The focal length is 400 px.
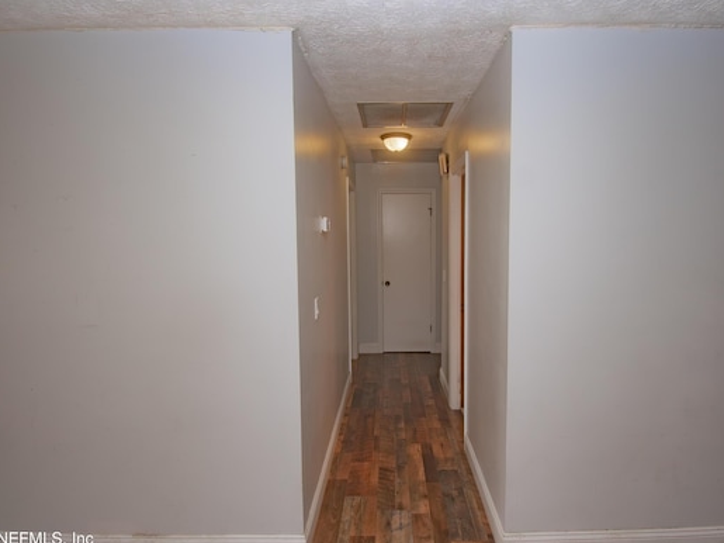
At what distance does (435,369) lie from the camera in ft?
14.7

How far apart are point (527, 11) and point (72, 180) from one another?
2.01 metres

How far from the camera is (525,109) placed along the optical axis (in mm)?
1637

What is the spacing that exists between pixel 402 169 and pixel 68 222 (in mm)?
3720

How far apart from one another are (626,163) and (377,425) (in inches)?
96.7

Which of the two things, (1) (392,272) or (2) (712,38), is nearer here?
(2) (712,38)

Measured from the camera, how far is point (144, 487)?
6.22ft

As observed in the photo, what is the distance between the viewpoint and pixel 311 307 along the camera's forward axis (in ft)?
6.87

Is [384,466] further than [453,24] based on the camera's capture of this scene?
Yes

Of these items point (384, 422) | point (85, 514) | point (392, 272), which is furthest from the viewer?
point (392, 272)

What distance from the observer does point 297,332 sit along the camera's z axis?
1.80m

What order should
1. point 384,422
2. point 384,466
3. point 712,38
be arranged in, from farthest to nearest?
point 384,422 → point 384,466 → point 712,38

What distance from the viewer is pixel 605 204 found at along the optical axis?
5.39ft

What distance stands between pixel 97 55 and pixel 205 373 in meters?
1.43

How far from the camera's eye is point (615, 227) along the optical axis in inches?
64.9

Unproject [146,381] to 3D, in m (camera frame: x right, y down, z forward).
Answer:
(-0.94, 0.49, 1.86)

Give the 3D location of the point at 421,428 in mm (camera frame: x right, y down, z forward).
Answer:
(466, 1206, 3083)

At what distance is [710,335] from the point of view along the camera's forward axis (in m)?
1.67

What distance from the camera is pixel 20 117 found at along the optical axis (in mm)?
1813

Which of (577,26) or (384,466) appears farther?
(384,466)

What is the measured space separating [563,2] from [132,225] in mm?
1948

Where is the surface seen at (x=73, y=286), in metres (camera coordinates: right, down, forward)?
(-1.25, 0.06, 1.86)

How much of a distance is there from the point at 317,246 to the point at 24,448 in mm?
1606
